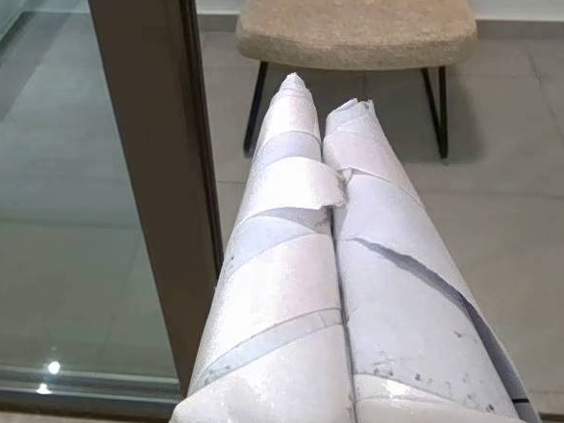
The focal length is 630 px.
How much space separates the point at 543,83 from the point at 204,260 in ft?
5.566

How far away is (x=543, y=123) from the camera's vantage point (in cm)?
201.5

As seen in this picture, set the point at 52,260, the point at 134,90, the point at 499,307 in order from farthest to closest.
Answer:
the point at 499,307 → the point at 52,260 → the point at 134,90

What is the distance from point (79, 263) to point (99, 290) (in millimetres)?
69

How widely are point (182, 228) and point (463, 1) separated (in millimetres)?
1268

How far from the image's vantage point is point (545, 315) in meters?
1.512

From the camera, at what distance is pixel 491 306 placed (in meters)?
1.537

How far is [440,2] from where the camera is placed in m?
1.765

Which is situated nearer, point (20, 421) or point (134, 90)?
point (134, 90)

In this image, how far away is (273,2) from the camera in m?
1.808

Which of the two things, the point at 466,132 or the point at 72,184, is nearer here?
the point at 72,184

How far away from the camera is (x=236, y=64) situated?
2.284m

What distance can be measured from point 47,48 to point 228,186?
1.110 m

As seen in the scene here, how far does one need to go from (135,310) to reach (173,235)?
238 mm

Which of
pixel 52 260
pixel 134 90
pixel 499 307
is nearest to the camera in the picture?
pixel 134 90

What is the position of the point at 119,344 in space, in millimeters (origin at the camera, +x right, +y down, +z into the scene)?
(-290, 236, 1126)

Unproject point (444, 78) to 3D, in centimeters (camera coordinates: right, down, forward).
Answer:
(51.5, -42.3, 199.3)

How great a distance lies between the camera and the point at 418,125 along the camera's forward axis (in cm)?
202.0

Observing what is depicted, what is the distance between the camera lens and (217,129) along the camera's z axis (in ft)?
6.571

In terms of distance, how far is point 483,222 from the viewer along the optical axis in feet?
5.651

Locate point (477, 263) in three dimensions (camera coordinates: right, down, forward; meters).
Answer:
(0.496, 0.133, 1.626)

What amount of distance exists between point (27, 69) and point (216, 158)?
3.961 ft
